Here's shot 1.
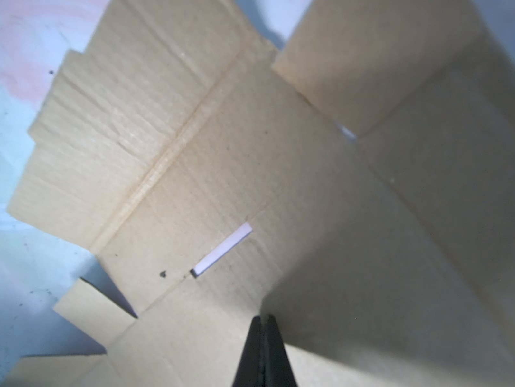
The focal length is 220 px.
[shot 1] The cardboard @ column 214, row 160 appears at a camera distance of nine centimetres.
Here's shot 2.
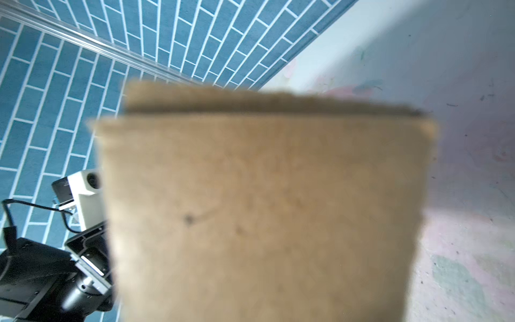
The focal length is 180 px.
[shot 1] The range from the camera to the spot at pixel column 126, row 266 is twelve centimetres.
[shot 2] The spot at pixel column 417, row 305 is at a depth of twenty centimetres.
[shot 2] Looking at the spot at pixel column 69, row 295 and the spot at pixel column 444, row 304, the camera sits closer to the spot at pixel column 444, row 304.
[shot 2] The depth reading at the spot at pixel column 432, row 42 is twenty-four centimetres.
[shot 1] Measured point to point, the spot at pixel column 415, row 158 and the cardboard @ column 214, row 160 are seven centimetres apart.
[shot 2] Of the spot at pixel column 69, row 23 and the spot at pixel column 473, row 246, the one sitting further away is the spot at pixel column 69, row 23.
